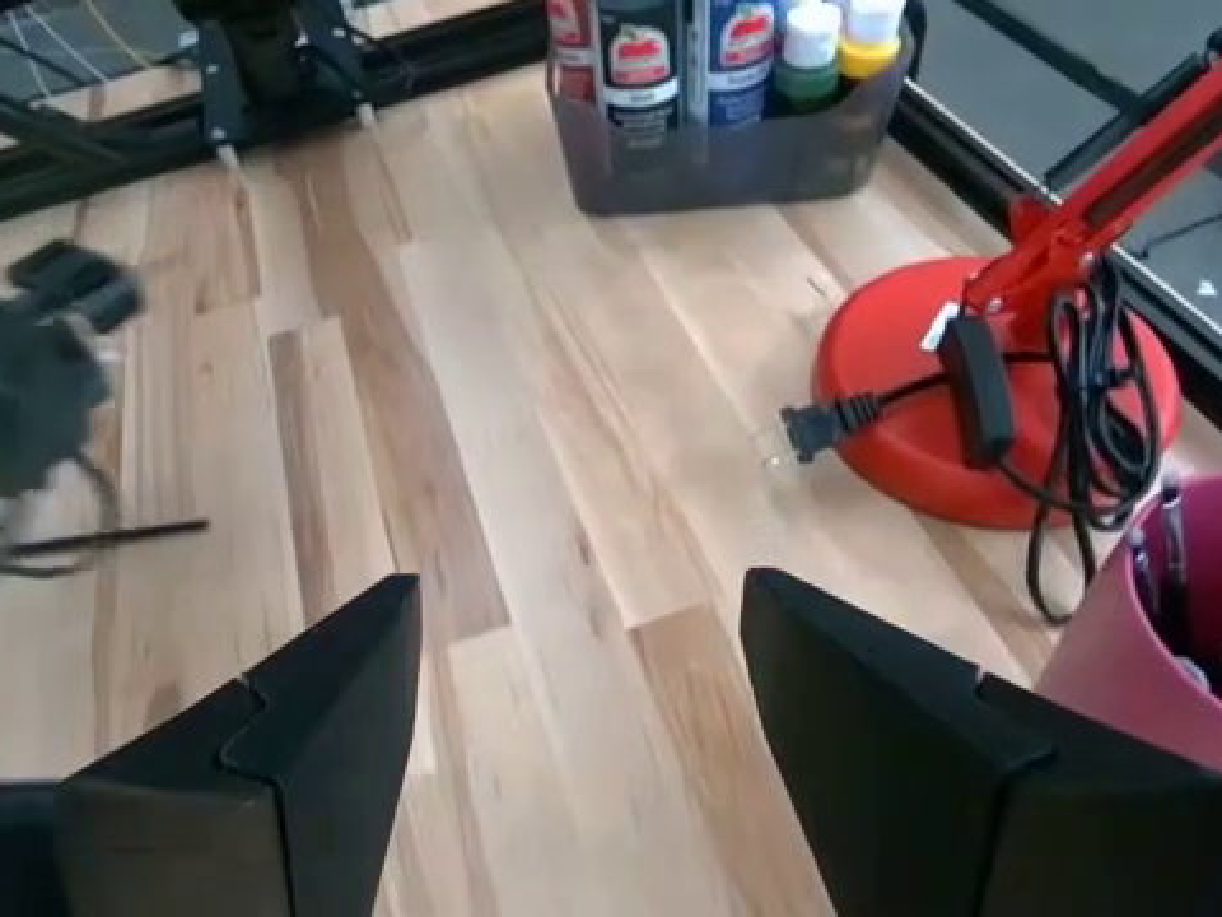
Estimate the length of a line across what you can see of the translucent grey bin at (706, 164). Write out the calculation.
Physical size: about 18.1 cm
Edge pixels: (568, 169), (891, 110)
Apparent size = sqrt((891 - 568)^2 + (169 - 110)^2) = 328 px
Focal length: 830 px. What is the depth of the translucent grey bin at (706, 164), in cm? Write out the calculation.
Distance from the camera = focal length * physical size / apparent size = 830 * 18.1 / 328 = 45.8 cm
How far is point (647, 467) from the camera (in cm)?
39.0
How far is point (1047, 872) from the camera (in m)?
0.055
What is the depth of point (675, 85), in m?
0.441
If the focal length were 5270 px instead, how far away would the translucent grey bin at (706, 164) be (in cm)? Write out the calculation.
Distance from the camera = focal length * physical size / apparent size = 5270 * 18.1 / 328 = 290.8 cm
